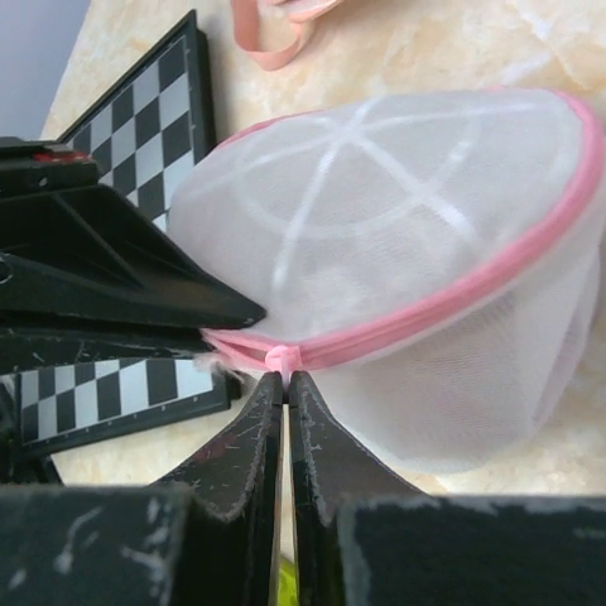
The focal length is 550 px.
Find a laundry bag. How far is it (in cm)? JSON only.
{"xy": [398, 215], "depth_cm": 17.3}
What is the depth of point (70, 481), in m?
0.49
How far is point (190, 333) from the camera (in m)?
0.18
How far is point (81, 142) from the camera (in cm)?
52.6
